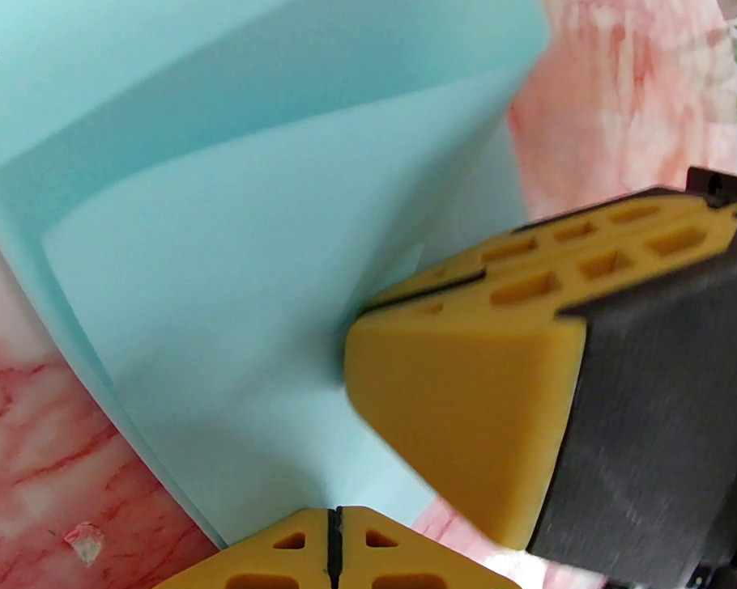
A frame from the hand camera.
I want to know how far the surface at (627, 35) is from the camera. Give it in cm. 16.1
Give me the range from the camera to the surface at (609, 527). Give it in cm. 6.4
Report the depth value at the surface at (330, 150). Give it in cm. 8.0
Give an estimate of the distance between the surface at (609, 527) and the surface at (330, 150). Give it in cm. 6.8
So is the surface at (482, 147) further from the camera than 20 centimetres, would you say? nope
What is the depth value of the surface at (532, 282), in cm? 7.5
